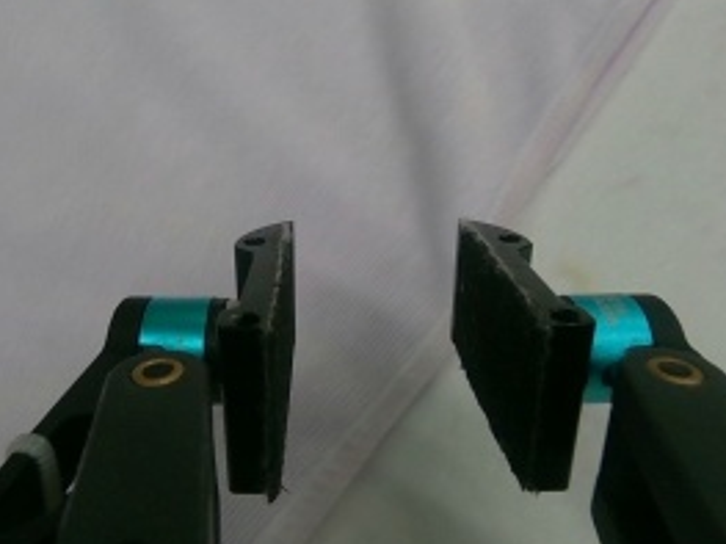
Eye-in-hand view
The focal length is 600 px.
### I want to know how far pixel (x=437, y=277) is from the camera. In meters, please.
0.138 m

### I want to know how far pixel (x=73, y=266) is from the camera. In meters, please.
0.140 m

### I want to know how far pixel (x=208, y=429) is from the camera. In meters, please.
0.060 m

